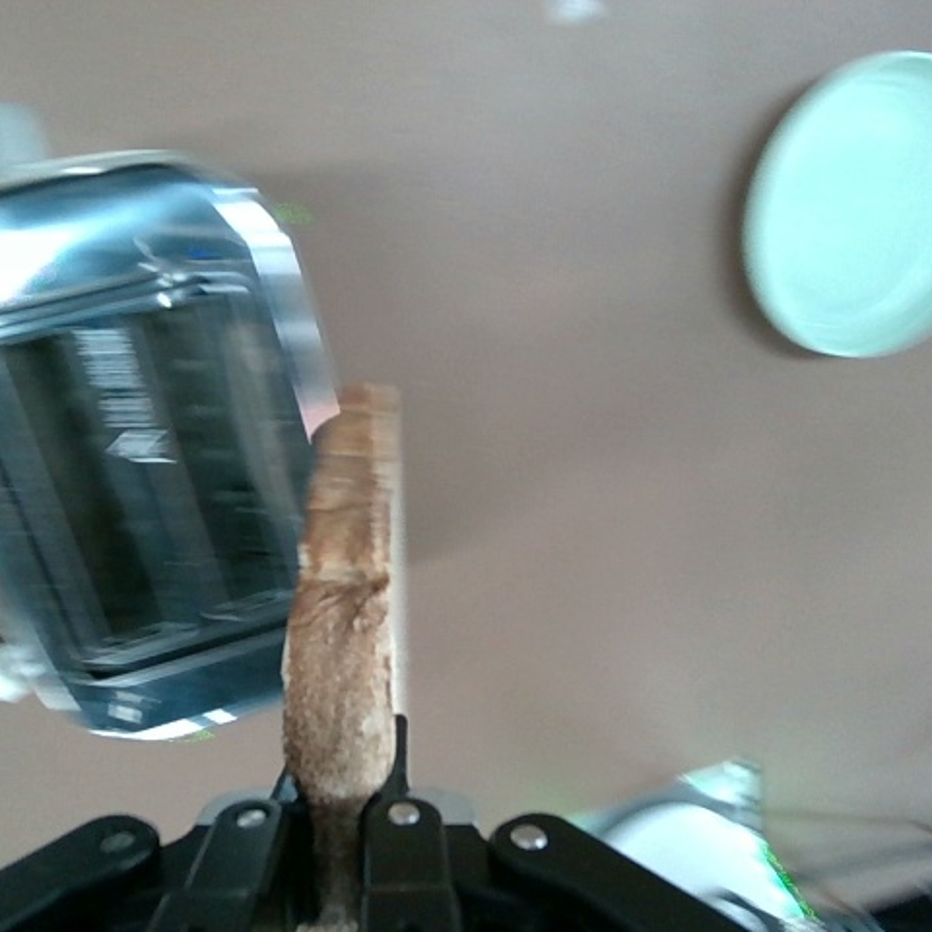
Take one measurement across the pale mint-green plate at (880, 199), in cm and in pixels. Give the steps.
Real size ≈ 20.1 cm
Edges: (879, 55), (879, 354)
Size in the image = 354 − 55 = 299 px
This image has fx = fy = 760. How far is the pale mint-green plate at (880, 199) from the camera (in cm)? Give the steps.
Distance from the camera = focal length × real size / size in the image = 760 × 20.1 / 299 = 51.1 cm
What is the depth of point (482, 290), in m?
0.498
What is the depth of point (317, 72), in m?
0.434
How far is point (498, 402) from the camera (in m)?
0.527
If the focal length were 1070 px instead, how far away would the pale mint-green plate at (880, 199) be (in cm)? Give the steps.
Distance from the camera = focal length × real size / size in the image = 1070 × 20.1 / 299 = 71.9 cm
